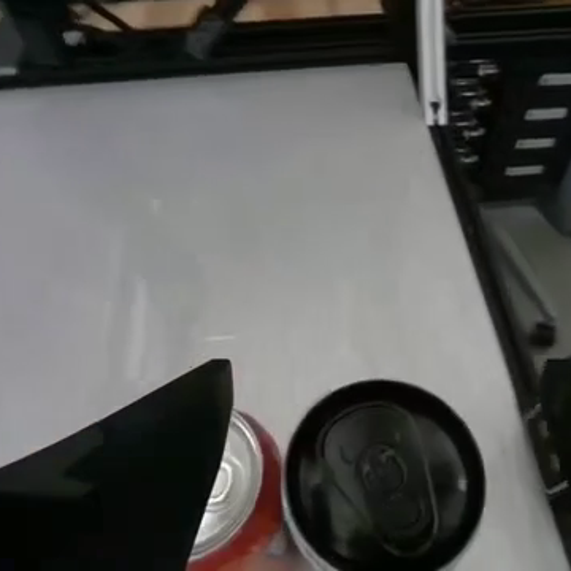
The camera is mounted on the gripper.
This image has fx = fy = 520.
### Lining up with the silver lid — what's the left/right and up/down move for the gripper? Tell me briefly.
The offset is 4.3 centimeters left and 6.2 centimeters down.

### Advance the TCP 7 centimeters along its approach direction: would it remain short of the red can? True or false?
false

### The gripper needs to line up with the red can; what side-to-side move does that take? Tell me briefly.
Roughly 4.1 centimeters left for the red can.

